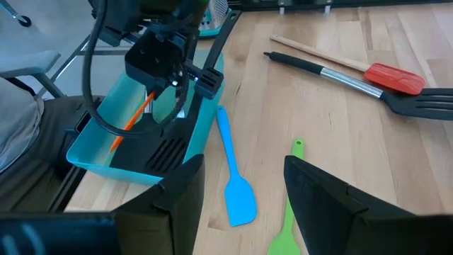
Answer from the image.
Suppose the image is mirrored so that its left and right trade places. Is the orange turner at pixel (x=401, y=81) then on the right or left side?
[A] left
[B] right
[A] left
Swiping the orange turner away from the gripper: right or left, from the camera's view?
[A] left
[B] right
[B] right
